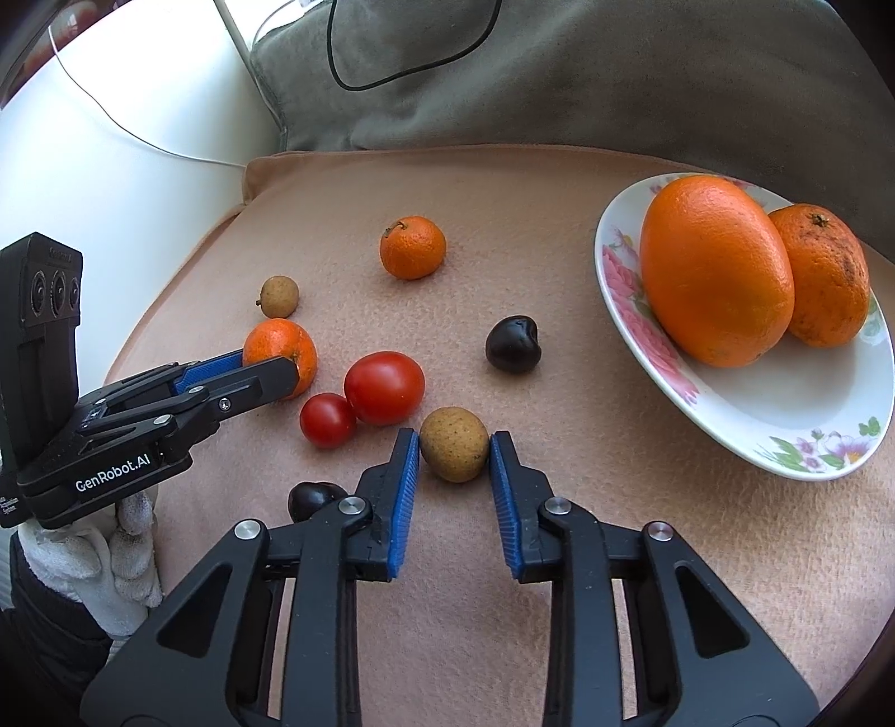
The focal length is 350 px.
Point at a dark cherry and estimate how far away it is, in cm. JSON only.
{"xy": [510, 347], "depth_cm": 13.5}
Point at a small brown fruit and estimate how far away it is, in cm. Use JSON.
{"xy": [278, 301], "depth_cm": 19.8}
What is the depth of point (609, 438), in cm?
11.7
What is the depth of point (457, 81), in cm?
20.1
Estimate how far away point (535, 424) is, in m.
0.129
